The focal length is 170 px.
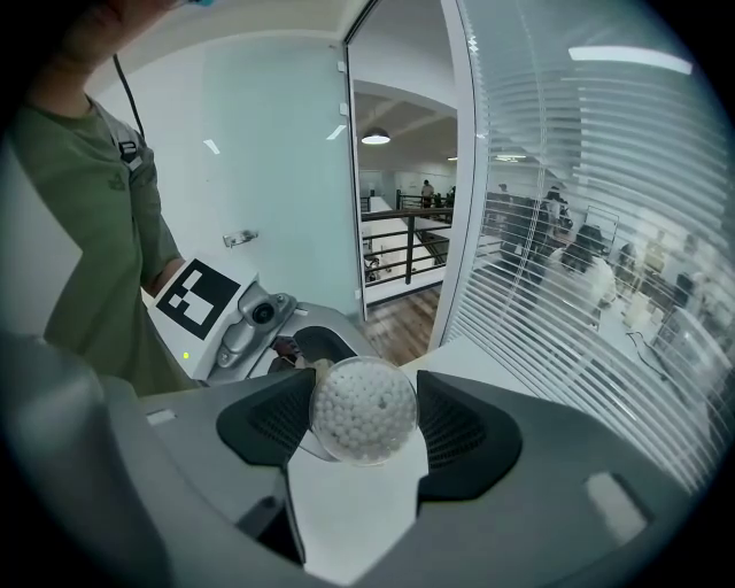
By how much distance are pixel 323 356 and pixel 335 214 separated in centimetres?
114.9

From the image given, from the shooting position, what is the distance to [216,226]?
82.5cm

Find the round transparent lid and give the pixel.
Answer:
(364, 409)

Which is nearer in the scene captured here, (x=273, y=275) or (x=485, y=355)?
(x=485, y=355)

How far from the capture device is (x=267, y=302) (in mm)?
121

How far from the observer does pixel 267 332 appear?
0.413 feet

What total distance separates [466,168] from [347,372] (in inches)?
19.70

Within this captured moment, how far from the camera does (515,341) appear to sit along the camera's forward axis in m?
0.369

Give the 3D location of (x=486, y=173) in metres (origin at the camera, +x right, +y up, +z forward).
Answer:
(0.282, 0.277, 0.329)

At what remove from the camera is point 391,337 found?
4.989 feet

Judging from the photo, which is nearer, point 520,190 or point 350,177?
point 520,190

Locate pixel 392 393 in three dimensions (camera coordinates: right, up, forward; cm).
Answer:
(1.2, -5.7, 8.5)

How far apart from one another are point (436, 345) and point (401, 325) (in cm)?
99.0

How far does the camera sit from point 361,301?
62.13 inches

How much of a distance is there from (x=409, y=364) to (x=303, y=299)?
1.095m

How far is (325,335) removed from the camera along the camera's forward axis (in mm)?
148

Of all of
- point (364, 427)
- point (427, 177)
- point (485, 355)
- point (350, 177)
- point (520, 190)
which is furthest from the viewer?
point (427, 177)

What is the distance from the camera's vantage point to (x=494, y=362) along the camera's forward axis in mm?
408
